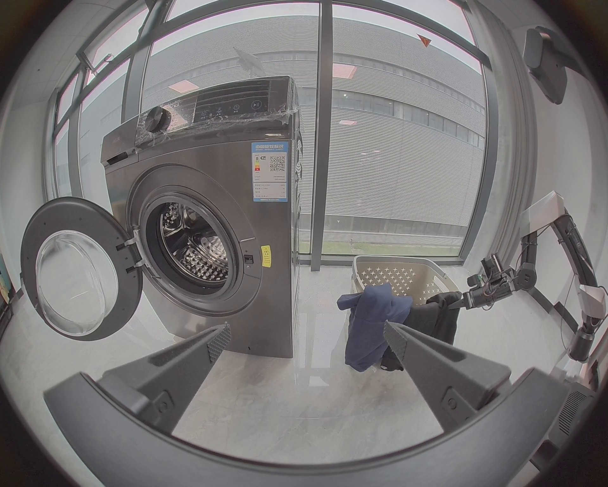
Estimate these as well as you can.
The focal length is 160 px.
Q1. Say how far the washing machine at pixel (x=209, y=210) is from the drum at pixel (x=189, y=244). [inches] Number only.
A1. 19.4

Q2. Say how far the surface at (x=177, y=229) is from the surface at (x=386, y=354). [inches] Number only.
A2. 39.5

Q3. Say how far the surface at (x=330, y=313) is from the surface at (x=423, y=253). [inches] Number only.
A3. 42.6

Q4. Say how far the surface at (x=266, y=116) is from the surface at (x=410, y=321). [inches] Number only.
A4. 24.5

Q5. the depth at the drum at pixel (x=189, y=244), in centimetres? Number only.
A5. 68.2

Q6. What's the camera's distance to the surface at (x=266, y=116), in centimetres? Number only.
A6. 22.9

